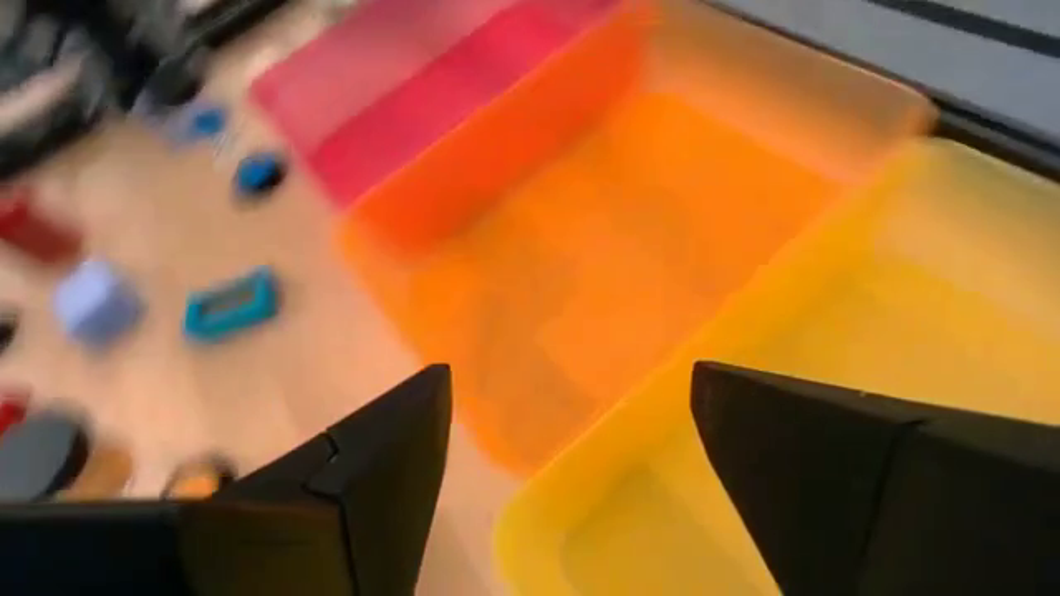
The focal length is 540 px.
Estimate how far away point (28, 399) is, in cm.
38.4
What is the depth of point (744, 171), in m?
0.33
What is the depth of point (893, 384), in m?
0.25
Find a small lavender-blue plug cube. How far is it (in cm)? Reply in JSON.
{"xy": [96, 300], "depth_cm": 37.9}
